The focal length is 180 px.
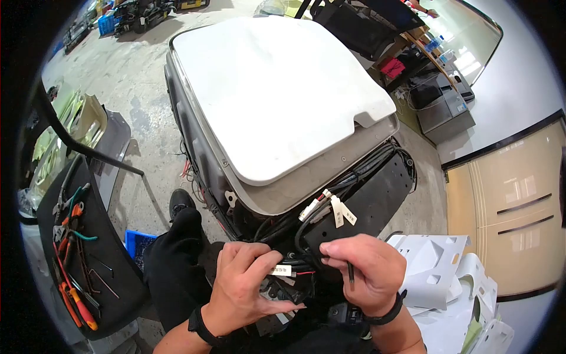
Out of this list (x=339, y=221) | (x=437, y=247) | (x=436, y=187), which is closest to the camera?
(x=339, y=221)

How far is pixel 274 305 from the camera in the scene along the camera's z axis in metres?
0.196

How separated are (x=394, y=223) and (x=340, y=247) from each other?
1212 mm

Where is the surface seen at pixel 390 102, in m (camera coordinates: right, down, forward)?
(0.194, -0.173, 0.311)

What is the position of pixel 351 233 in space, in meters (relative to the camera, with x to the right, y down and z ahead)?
(0.075, 0.063, 0.235)

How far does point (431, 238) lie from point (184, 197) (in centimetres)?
123.0

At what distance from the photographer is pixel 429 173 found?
1.622 meters

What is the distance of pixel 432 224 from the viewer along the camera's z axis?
139.8cm

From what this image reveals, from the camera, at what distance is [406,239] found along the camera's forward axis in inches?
35.28

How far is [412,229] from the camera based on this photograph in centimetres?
120.2

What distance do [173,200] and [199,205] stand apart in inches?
4.70

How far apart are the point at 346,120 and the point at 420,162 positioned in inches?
76.06

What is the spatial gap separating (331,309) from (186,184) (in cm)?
73.1

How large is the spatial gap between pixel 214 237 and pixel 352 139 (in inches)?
25.83

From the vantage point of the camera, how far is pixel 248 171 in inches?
6.76

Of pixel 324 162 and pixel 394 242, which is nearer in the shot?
pixel 324 162

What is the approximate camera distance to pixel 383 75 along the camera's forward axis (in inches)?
68.85

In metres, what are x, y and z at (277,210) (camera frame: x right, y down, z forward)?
(-0.020, 0.027, 0.202)

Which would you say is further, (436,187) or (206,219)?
(436,187)

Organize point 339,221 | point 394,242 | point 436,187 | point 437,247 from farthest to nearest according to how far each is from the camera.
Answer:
point 436,187 → point 394,242 → point 437,247 → point 339,221

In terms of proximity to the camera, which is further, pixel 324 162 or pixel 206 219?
pixel 206 219

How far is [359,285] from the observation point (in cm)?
15.0

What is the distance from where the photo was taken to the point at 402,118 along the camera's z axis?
65.59 inches
